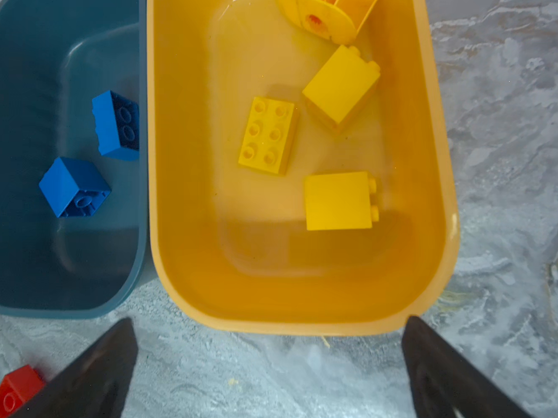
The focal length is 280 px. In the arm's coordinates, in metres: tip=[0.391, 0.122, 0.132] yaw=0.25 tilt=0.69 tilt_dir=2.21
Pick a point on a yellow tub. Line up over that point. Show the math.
Yellow tub: at (252, 274)
Where the gripper would land: (310, 275)
Offset right in the picture ≈ -0.043 m
Offset up in the picture ≈ 0.000 m
Picture right, in the arm's axes = (cos(yaw), sin(yaw)) = (cos(0.25), sin(0.25)) = (0.969, 0.247)
Picture up, in the arm's axes = (-sin(yaw), cos(yaw)) = (-0.247, 0.969)
Move = offset right · picture right + offset up · picture up = -0.043 · (0.969, 0.247) + 0.000 · (-0.247, 0.969) = (-0.042, -0.011) m
Target = tip + move = (0.391, 0.122) + (-0.042, -0.011) = (0.349, 0.111) m
Distance to move = √((-0.042)² + (-0.011)²) = 0.043 m
Lined up already (within 0.02 m)? 0.043 ≥ 0.02, so no
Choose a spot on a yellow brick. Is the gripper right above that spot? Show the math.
Yellow brick: at (274, 114)
Where the gripper would land: (310, 275)
Offset right in the picture ≈ -0.019 m
Offset up in the picture ≈ 0.105 m
Picture right, in the arm's axes = (cos(yaw), sin(yaw)) = (cos(0.25), sin(0.25)) = (0.969, 0.247)
Picture up, in the arm's axes = (-sin(yaw), cos(yaw)) = (-0.247, 0.969)
Move = offset right · picture right + offset up · picture up = -0.019 · (0.969, 0.247) + 0.105 · (-0.247, 0.969) = (-0.044, 0.097) m
Target = tip + move = (0.391, 0.122) + (-0.044, 0.097) = (0.347, 0.219) m
Distance to move = √((-0.044)² + 0.097²) = 0.107 m
Lined up (within 0.02 m)? 0.107 ≥ 0.02, so no
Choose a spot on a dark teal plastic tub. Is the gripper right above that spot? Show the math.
Dark teal plastic tub: at (64, 51)
Where the gripper would land: (310, 275)
Offset right in the picture ≈ -0.240 m
Offset up in the picture ≈ 0.195 m
Picture right, in the arm's axes = (cos(yaw), sin(yaw)) = (cos(0.25), sin(0.25)) = (0.969, 0.247)
Picture up, in the arm's axes = (-sin(yaw), cos(yaw)) = (-0.247, 0.969)
Move = offset right · picture right + offset up · picture up = -0.240 · (0.969, 0.247) + 0.195 · (-0.247, 0.969) = (-0.281, 0.130) m
Target = tip + move = (0.391, 0.122) + (-0.281, 0.130) = (0.110, 0.252) m
Distance to move = √((-0.281)² + 0.130²) = 0.310 m
Lined up (within 0.02 m)? 0.310 ≥ 0.02, so no
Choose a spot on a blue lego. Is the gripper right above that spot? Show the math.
Blue lego: at (75, 187)
Where the gripper would land: (310, 275)
Offset right in the picture ≈ -0.186 m
Offset up in the picture ≈ 0.061 m
Picture right, in the arm's axes = (cos(yaw), sin(yaw)) = (cos(0.25), sin(0.25)) = (0.969, 0.247)
Picture up, in the arm's axes = (-sin(yaw), cos(yaw)) = (-0.247, 0.969)
Move = offset right · picture right + offset up · picture up = -0.186 · (0.969, 0.247) + 0.061 · (-0.247, 0.969) = (-0.195, 0.013) m
Target = tip + move = (0.391, 0.122) + (-0.195, 0.013) = (0.196, 0.135) m
Distance to move = √((-0.195)² + 0.013²) = 0.195 m
Lined up (within 0.02 m)? 0.195 ≥ 0.02, so no
